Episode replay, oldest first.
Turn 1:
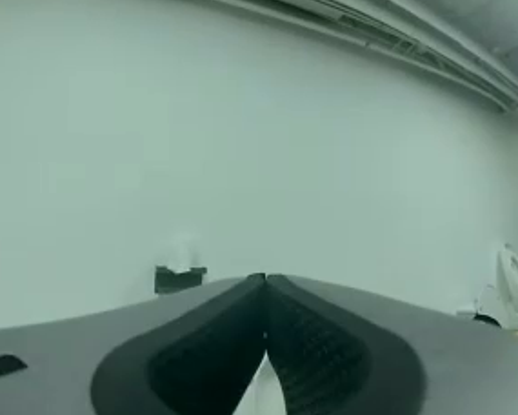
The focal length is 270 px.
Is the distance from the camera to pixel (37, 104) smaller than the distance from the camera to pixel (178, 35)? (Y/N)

Y

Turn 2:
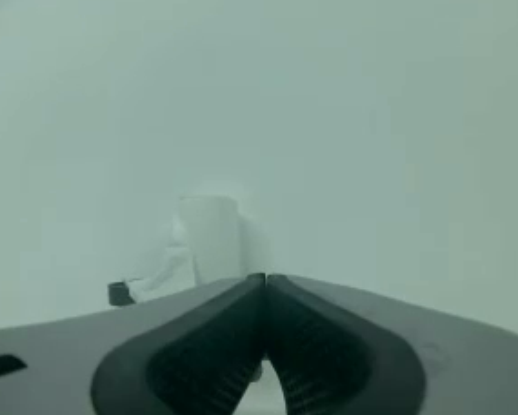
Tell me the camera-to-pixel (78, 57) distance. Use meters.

Around 0.49 m.

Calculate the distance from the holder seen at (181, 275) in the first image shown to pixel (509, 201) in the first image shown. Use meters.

I'd say 3.19 m.

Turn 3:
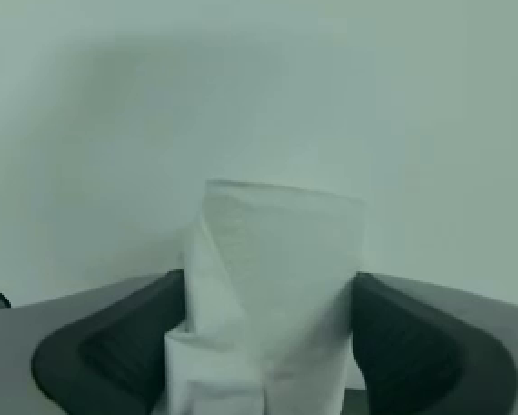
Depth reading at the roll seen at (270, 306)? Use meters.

Maybe 0.09 m.

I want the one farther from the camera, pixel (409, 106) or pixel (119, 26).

The more distant is pixel (119, 26).

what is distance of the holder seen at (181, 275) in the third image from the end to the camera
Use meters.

1.09 m.

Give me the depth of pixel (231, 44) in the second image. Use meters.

Roughly 0.42 m from the viewpoint.

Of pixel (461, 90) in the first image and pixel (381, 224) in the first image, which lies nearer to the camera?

Pixel (381, 224) in the first image is nearer.

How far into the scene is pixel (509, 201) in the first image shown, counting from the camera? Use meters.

I'd say 2.34 m.

